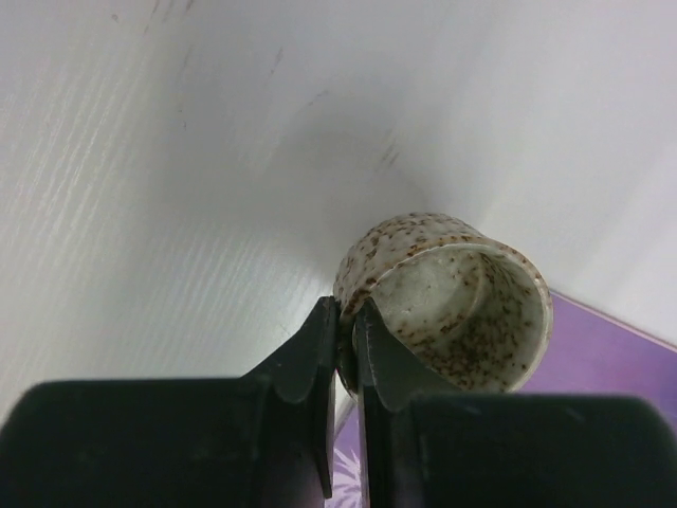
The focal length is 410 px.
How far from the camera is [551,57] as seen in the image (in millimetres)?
172

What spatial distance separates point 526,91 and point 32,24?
18.1 centimetres

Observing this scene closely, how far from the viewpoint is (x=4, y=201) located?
0.142m

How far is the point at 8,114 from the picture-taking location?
13.3 cm

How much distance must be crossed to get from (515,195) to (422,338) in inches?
3.21

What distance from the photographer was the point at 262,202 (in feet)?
0.538

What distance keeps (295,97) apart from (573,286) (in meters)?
0.174

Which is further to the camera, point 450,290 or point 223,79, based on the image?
point 450,290

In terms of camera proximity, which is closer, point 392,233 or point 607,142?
point 392,233

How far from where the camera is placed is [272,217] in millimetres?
167

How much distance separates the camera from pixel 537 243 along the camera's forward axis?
0.205 metres

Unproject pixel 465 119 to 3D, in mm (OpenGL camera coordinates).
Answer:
(51, 57, -172)

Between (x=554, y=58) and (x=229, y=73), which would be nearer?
(x=229, y=73)

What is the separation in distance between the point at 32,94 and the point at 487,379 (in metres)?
0.181

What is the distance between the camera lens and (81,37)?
0.131 meters

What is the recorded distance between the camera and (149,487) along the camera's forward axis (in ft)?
0.096

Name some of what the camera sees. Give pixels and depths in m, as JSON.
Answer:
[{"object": "speckled cup", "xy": [450, 302], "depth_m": 0.166}]

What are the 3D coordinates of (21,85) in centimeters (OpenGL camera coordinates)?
(-10.4, 5.4, -13.1)
